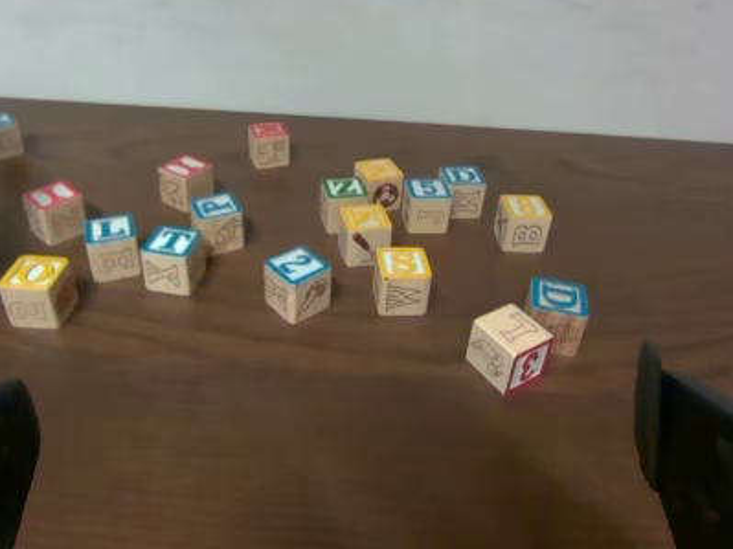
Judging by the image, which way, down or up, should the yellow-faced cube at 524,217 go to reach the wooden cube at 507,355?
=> down
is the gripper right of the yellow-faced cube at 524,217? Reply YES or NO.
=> NO.
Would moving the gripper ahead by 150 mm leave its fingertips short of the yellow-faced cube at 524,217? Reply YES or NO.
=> YES.
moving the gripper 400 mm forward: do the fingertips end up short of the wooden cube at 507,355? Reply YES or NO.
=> NO.
